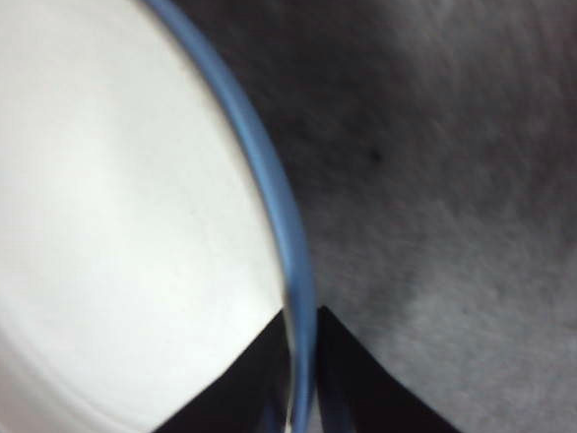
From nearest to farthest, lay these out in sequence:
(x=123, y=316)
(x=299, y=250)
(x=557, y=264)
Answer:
1. (x=299, y=250)
2. (x=557, y=264)
3. (x=123, y=316)

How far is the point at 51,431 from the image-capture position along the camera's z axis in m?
0.194

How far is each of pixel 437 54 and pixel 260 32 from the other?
57 millimetres

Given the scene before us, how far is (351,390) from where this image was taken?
7.9 centimetres

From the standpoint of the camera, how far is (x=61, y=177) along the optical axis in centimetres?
15.8

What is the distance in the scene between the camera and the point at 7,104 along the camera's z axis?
15.2 cm

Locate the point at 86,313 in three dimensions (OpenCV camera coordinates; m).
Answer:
(-0.079, 0.038, 0.177)

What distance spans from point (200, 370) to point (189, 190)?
0.065 metres

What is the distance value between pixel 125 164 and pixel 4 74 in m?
0.048

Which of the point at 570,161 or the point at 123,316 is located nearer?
the point at 570,161

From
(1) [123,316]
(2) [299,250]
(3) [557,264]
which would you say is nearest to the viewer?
(2) [299,250]

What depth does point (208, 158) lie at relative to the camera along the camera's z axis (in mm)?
131

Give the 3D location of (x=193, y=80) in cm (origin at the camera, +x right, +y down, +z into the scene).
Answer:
(-2.5, -3.6, 11.8)

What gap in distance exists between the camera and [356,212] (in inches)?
5.88

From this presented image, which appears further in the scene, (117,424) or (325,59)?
(117,424)

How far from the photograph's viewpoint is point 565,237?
0.414 ft

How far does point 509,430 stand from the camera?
5.90 inches

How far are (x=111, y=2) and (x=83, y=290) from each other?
0.350 feet

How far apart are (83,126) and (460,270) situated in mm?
130

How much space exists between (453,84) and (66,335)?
173 mm

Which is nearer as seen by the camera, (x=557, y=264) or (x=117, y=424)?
(x=557, y=264)

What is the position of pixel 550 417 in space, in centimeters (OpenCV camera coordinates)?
(8.6, 6.6, 14.3)

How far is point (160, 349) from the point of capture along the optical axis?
0.165 m
